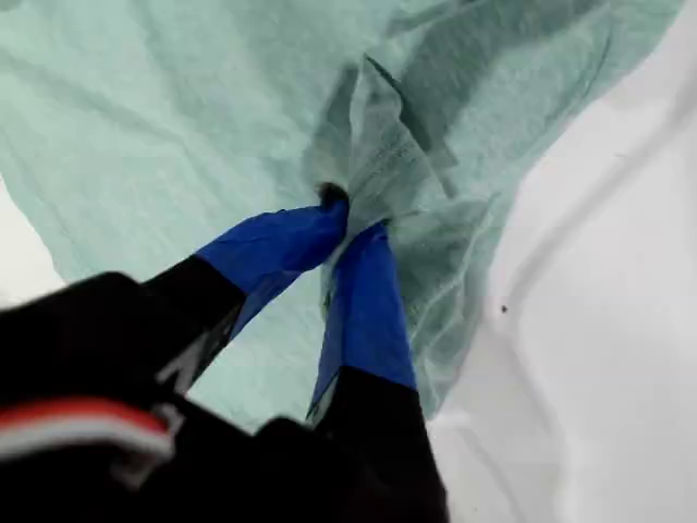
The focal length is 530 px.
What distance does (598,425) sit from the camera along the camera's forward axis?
9.17 inches

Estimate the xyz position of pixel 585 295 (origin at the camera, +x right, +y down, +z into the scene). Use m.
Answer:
(0.097, 0.014, 0.217)

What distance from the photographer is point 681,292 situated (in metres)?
0.204

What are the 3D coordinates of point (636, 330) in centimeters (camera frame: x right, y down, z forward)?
(11.6, 2.7, 21.5)

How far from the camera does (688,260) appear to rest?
19.9 centimetres

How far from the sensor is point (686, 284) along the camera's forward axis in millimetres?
202

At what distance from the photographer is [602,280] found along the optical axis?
0.699 feet

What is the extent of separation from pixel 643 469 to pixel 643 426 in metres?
0.023

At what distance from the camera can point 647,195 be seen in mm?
197

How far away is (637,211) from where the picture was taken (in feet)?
0.656

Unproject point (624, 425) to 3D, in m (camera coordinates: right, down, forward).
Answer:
(0.119, 0.070, 0.229)

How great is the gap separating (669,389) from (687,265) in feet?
0.175

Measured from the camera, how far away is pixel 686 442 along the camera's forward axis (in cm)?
22.3

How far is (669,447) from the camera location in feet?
0.744
